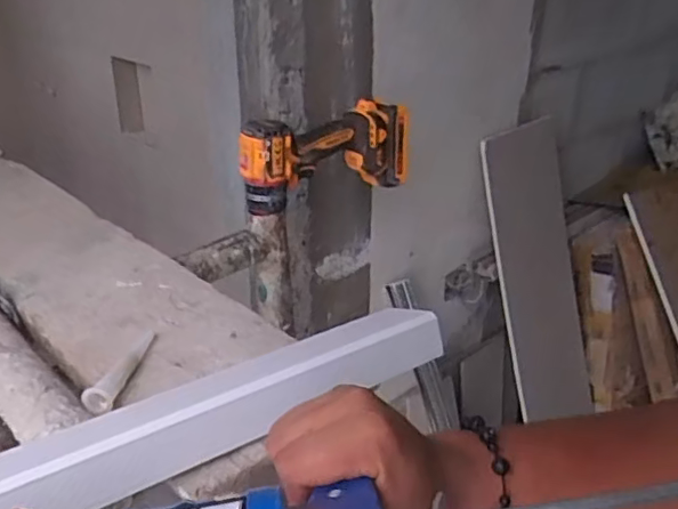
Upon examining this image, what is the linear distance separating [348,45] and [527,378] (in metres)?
1.10

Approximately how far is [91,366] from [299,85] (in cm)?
59.5

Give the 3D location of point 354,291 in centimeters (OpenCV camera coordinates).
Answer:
(2.9, 7.1, 121.9)

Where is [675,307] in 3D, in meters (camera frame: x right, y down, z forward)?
(0.826, 0.131, 1.593)

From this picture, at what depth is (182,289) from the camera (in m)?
0.60

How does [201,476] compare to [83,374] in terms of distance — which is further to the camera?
[83,374]

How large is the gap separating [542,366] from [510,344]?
0.360 ft

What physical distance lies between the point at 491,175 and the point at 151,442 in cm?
123.5

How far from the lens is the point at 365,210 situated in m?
1.20

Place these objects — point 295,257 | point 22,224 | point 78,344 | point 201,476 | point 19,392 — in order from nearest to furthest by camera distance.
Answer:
point 201,476 → point 19,392 → point 78,344 → point 22,224 → point 295,257

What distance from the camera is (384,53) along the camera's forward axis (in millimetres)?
1476

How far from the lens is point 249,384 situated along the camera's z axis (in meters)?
0.42

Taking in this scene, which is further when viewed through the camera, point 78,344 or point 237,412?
point 78,344

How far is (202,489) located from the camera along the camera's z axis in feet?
1.26

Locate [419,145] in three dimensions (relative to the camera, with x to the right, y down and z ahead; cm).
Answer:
(20.2, -27.5, 161.4)

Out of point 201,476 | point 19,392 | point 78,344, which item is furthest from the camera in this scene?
point 78,344

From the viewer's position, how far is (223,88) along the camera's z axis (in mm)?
949

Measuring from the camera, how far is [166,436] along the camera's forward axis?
0.38m

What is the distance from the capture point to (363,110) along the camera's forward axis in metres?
0.88

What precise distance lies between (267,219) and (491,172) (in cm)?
80.0

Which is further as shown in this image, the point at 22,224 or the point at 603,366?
the point at 603,366

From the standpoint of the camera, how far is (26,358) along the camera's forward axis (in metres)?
0.49

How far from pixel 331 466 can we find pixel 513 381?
1.50m
